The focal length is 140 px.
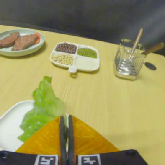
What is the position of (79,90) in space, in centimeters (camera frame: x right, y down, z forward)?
(-0.8, 2.4, 36.2)

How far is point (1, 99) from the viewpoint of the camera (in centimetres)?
28.5

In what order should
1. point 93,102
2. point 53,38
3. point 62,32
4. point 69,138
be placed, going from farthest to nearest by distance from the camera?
1. point 62,32
2. point 53,38
3. point 93,102
4. point 69,138

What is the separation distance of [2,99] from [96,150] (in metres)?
0.28

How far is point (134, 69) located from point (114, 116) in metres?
0.19

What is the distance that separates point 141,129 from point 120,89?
0.478 ft

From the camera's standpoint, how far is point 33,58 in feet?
1.43

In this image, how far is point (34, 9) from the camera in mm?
634

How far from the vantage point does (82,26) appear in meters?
0.67

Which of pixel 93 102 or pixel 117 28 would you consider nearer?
pixel 93 102

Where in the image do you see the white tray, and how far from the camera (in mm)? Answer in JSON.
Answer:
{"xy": [5, 130], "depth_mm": 226}

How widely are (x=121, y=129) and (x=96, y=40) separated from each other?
0.48m

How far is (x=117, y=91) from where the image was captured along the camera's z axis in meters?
0.38

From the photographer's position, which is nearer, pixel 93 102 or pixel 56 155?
pixel 56 155

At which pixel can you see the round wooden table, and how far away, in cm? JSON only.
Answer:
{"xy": [132, 109], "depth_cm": 33.6}

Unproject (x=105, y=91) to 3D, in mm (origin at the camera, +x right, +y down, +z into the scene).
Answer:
(61, 30, 370)

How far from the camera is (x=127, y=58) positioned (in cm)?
37.8

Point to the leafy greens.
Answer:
[43, 108]

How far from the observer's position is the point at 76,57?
455mm

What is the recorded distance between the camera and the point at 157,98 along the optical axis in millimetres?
377
